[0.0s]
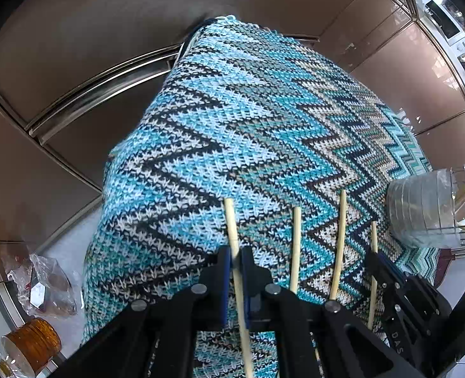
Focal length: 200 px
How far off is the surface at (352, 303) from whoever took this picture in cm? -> 13.9
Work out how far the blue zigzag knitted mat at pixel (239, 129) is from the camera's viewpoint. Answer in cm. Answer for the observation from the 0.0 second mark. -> 14.3
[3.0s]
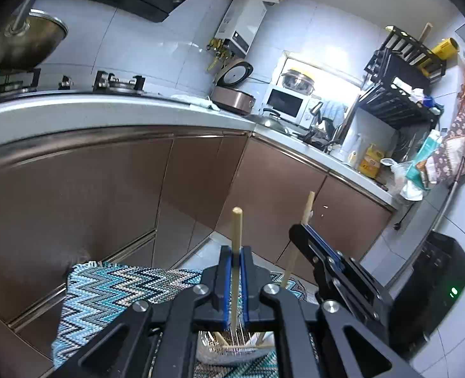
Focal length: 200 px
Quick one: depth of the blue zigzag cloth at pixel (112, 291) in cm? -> 30.4
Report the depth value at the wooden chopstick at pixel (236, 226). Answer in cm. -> 12.1
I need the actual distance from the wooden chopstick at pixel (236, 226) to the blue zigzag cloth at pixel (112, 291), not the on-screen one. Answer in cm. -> 36.1
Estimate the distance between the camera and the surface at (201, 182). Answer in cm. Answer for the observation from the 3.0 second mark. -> 75.4
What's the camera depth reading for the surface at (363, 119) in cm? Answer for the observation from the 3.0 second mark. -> 117.3
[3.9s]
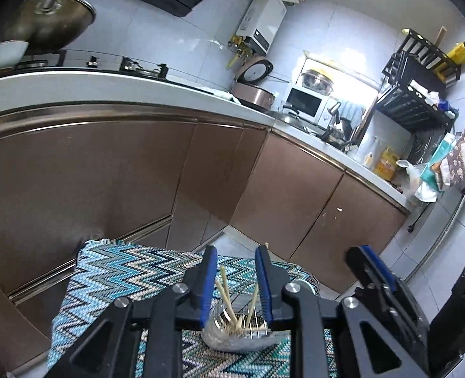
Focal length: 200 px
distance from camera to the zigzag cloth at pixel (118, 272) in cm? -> 31.4
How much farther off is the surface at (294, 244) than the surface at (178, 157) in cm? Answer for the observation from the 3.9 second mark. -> 57.2
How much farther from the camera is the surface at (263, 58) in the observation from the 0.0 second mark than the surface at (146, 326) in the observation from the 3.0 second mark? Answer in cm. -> 12.0
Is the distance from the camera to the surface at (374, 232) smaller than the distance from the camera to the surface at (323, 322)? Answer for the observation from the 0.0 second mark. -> no
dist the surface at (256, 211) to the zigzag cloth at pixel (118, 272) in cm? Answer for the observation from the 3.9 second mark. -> 91.1
